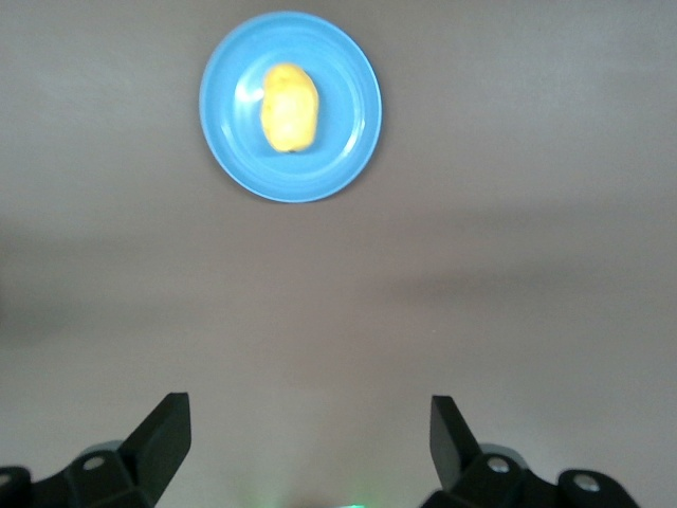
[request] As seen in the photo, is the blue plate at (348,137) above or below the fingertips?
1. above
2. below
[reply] 1. above
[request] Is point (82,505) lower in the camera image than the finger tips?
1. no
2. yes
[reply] 2. yes
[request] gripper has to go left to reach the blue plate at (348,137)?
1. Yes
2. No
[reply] 2. No
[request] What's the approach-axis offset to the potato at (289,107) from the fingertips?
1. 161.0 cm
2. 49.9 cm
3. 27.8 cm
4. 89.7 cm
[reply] 3. 27.8 cm
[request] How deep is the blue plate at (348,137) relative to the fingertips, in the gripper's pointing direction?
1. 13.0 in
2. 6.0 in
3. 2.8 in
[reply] 1. 13.0 in
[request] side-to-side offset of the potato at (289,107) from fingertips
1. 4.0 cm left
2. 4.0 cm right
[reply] 1. 4.0 cm left
